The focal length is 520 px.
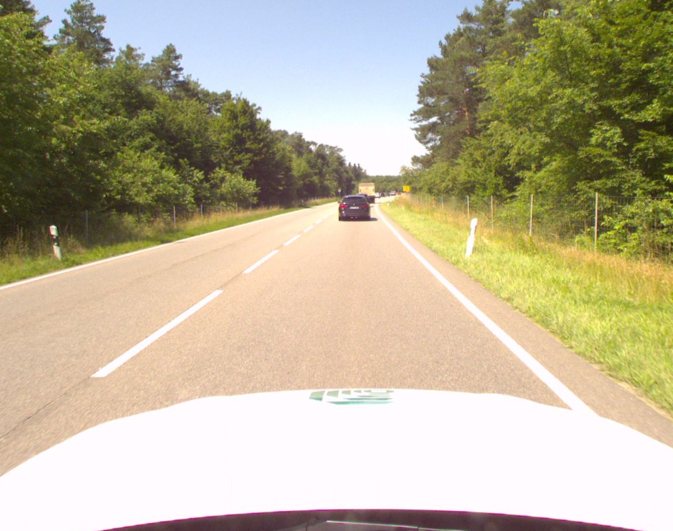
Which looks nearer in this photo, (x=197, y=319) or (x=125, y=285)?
(x=197, y=319)

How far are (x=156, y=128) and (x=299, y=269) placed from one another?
98.0ft

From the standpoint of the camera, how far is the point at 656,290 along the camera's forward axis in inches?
297

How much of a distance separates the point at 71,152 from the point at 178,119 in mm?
20986

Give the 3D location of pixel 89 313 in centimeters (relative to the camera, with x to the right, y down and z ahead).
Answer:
(-328, 59, 718)

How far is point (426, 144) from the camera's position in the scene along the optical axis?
61.9 metres

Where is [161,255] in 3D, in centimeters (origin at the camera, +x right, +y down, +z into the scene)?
(-459, -31, 1393)

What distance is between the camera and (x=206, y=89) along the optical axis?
7422 cm

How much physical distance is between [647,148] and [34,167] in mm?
19412

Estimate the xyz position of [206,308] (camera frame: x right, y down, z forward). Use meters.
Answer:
(-1.75, 0.54, 7.24)

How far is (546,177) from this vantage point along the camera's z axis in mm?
24151

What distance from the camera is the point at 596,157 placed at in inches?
567

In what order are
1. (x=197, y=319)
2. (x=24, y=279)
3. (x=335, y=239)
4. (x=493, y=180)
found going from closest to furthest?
(x=197, y=319), (x=24, y=279), (x=335, y=239), (x=493, y=180)

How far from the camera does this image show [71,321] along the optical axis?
6.72 meters

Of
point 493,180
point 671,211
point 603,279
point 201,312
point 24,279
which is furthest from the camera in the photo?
point 493,180

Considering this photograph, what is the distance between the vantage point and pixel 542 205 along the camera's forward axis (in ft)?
81.9

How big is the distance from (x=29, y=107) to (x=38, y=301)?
41.7ft

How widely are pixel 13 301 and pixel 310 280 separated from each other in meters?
4.60

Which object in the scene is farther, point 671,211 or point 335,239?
point 335,239

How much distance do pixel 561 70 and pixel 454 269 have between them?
8.41 metres

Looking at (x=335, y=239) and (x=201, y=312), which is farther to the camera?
(x=335, y=239)

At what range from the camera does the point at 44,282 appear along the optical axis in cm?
985

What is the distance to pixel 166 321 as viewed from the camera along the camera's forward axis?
6.47 m
